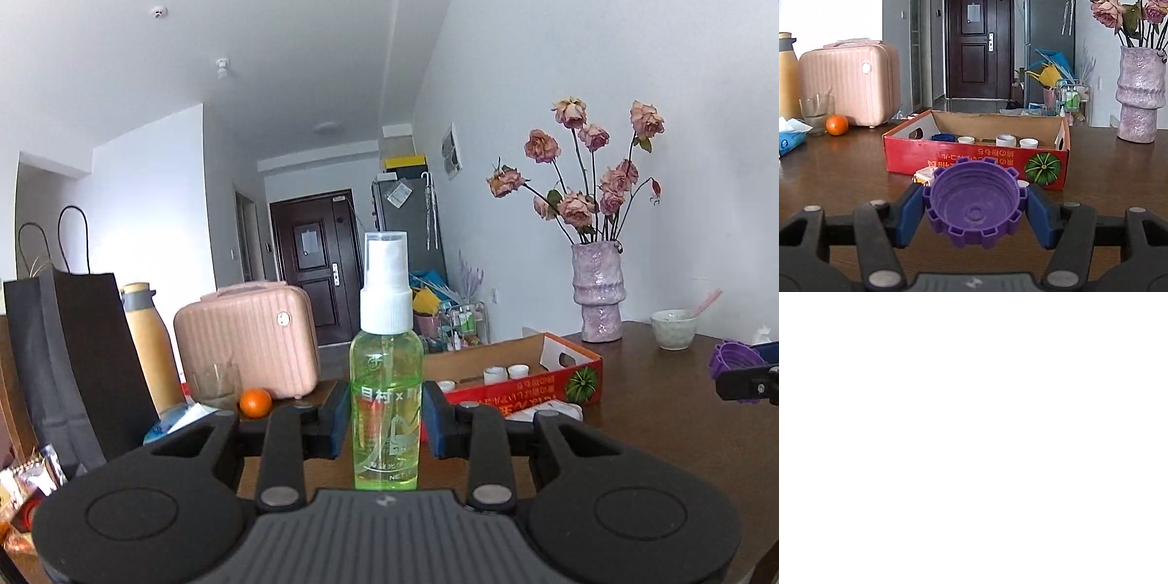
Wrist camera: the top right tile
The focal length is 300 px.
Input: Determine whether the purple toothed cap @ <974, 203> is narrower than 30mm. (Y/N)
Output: N.
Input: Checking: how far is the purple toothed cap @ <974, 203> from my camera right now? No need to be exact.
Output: 137mm.
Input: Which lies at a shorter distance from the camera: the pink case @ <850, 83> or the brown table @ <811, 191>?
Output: The brown table.
